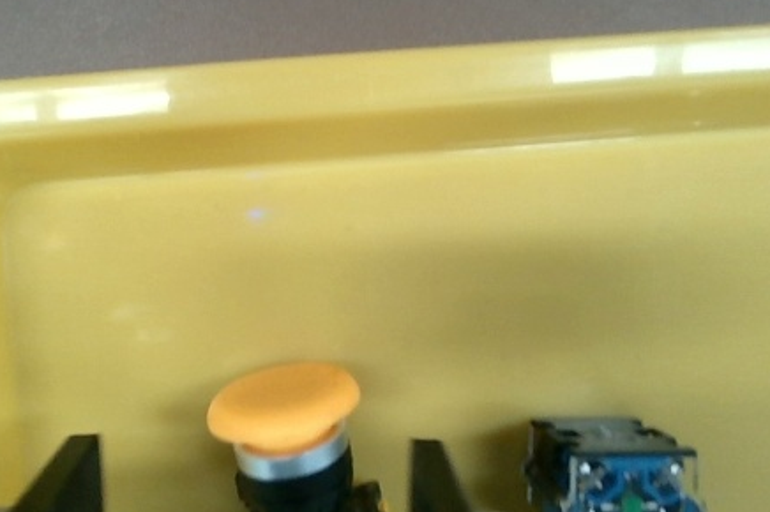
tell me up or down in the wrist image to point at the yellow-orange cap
Up
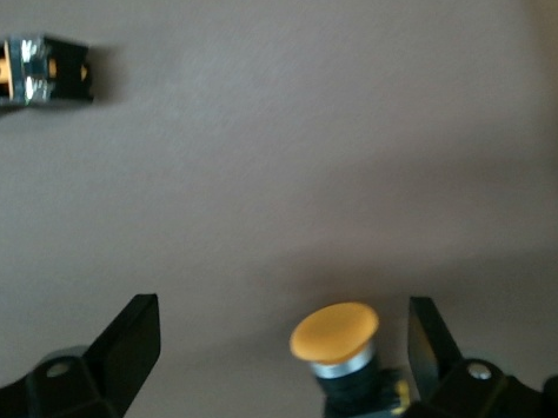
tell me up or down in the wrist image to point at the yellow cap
Down
